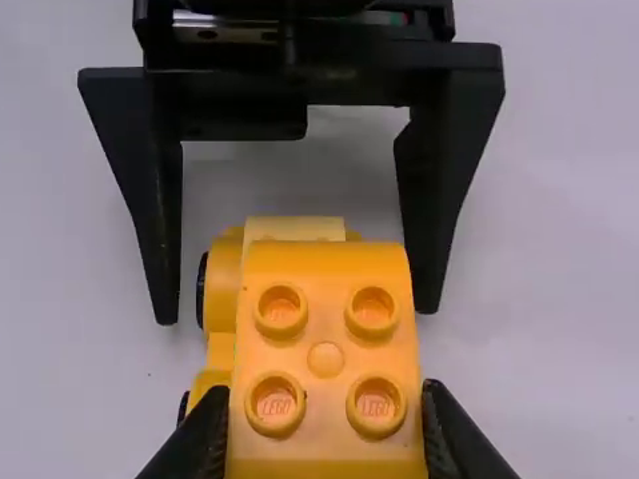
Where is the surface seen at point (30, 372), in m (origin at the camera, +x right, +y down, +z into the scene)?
(-0.096, 0.044, 0.174)

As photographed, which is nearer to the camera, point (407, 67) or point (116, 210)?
point (407, 67)

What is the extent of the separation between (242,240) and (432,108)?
0.249ft

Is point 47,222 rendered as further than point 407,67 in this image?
Yes

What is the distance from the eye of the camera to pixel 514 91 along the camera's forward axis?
0.894ft

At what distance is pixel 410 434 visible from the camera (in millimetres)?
90

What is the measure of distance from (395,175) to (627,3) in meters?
0.23

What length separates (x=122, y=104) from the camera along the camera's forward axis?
0.489 feet

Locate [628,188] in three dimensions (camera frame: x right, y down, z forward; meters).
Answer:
(0.143, -0.023, 0.239)

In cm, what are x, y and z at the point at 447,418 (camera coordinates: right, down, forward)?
(1.9, 2.6, 7.7)

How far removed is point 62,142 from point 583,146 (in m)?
0.24

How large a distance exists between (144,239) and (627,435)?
170mm

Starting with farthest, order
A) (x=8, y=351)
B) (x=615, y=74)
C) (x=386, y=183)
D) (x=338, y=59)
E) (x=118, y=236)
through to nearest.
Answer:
1. (x=615, y=74)
2. (x=386, y=183)
3. (x=118, y=236)
4. (x=8, y=351)
5. (x=338, y=59)

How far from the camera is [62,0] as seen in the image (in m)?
0.29

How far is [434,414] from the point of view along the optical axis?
0.259 ft

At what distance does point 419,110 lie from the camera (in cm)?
18.4

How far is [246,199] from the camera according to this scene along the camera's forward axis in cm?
22.0

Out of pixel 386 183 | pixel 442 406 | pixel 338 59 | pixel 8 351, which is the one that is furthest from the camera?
pixel 386 183

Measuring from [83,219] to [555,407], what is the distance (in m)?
0.19

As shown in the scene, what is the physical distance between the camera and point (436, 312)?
197 millimetres

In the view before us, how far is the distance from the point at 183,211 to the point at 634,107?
0.778ft

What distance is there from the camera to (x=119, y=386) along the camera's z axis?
0.17 meters

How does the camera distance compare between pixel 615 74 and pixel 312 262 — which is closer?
pixel 312 262
